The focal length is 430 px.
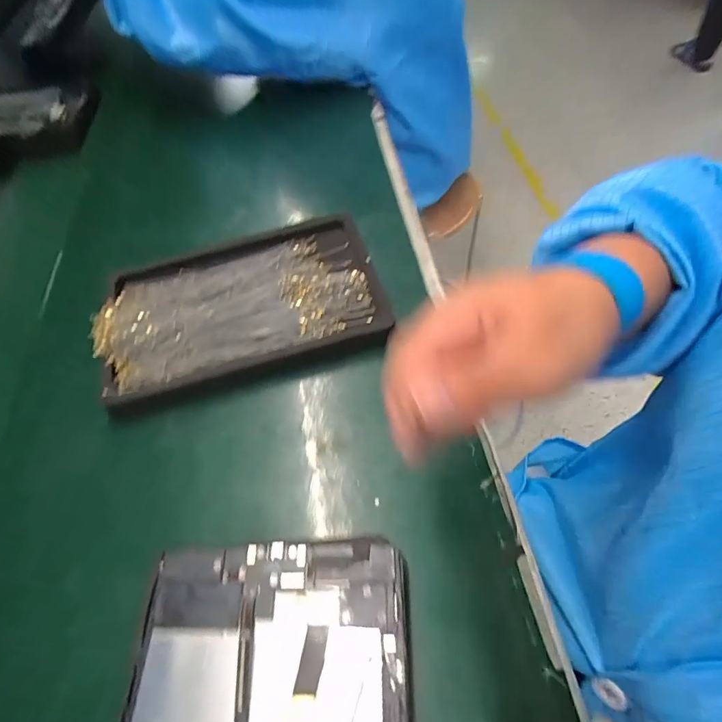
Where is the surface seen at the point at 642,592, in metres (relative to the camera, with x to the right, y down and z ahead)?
(0.168, 0.139, 0.255)

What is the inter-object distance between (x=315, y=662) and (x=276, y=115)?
2.346ft

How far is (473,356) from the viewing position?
163 mm

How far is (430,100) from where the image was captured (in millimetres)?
1135

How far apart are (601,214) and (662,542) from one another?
18.6 cm

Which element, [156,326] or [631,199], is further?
[156,326]

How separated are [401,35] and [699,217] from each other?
2.465 ft

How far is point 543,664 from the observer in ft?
0.81

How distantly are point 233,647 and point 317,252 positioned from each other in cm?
33.2

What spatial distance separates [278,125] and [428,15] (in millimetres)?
338

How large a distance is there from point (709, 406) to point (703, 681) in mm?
140

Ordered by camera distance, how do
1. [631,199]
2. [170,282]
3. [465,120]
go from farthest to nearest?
1. [465,120]
2. [170,282]
3. [631,199]

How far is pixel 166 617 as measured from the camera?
0.25m

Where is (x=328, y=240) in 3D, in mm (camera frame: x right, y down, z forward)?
(-33, -124, 439)

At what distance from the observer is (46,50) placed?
0.74 meters

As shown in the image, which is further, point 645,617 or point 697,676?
point 645,617

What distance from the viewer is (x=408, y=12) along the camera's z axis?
702 millimetres

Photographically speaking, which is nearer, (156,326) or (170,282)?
(156,326)

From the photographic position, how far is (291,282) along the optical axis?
1.295 feet

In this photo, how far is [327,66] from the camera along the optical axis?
24.22 inches

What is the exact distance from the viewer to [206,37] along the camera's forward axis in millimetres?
574

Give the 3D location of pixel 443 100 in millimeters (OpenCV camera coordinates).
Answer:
(229, -723, 1187)

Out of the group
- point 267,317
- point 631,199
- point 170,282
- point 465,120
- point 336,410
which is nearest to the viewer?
point 631,199
